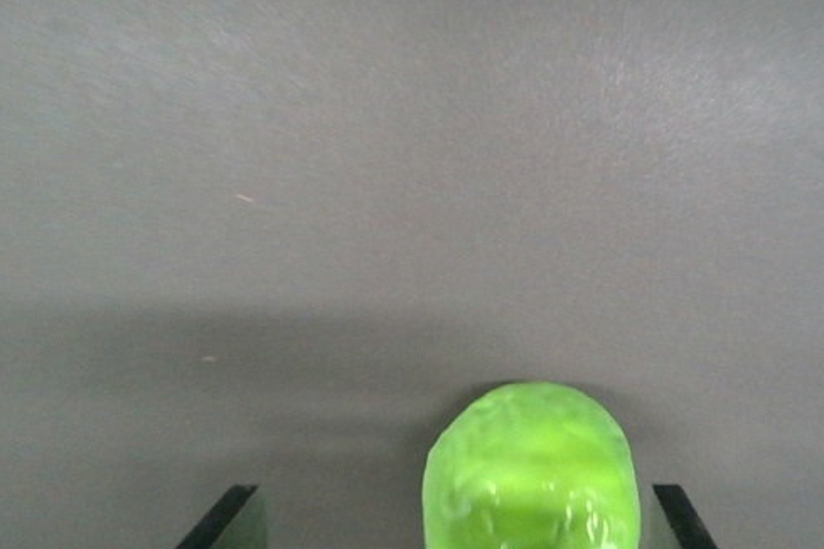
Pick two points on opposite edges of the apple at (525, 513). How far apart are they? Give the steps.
True size ≈ 6.5 cm
Edges: (423, 520), (639, 507)
Apparent size = sqrt((639 - 423)^2 + (520 - 507)^2) = 216 px
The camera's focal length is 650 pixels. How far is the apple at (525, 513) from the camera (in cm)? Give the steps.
Depth = focal length * true size / apparent size = 650 * 6.5 / 216 = 19.6 cm
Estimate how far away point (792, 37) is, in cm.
23.8
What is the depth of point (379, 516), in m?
0.255
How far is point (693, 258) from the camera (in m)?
0.246
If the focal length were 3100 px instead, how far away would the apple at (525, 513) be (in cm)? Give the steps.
Depth = focal length * true size / apparent size = 3100 * 6.5 / 216 = 93.3 cm
